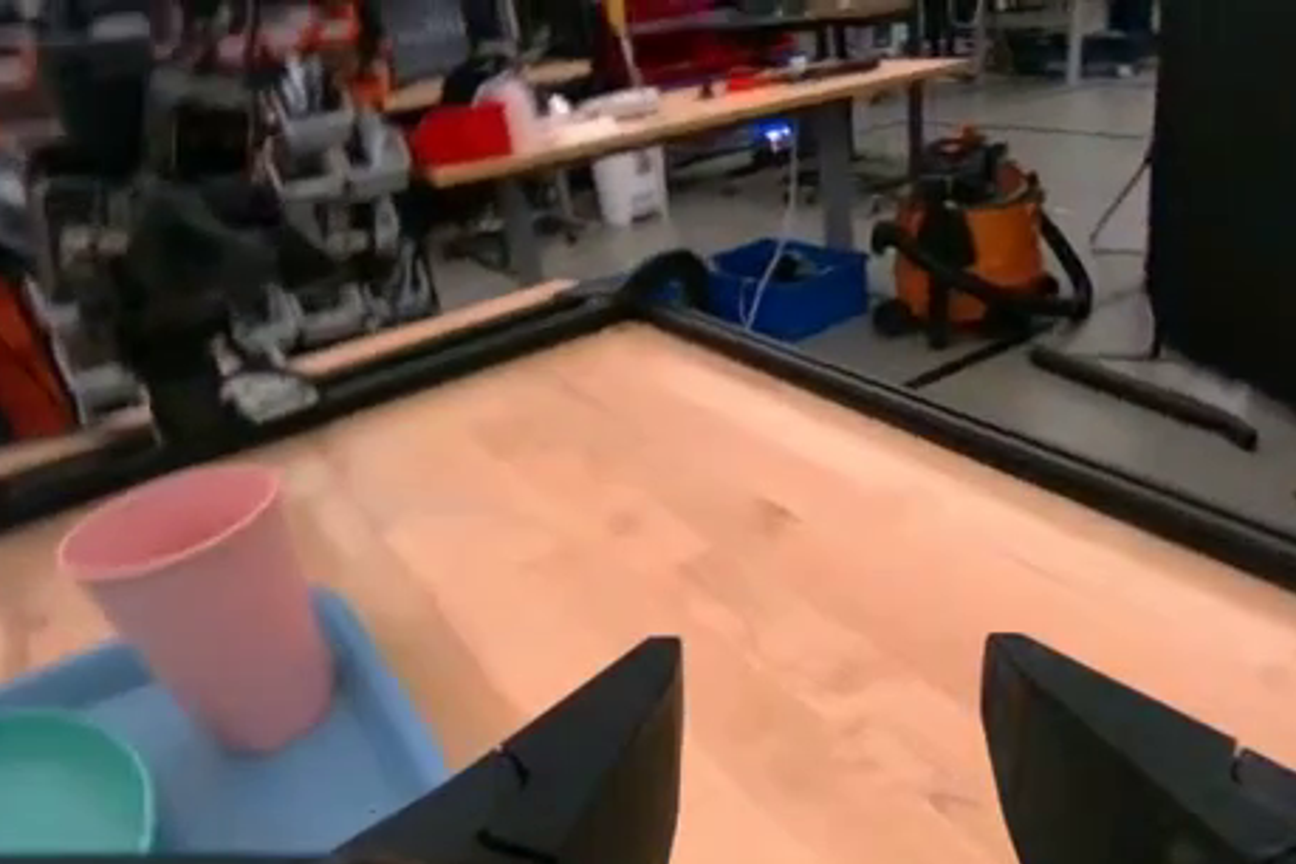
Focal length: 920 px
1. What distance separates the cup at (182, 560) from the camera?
The camera is 33 centimetres from the cup at (182, 560).
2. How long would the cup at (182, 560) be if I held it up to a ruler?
12 centimetres or so.
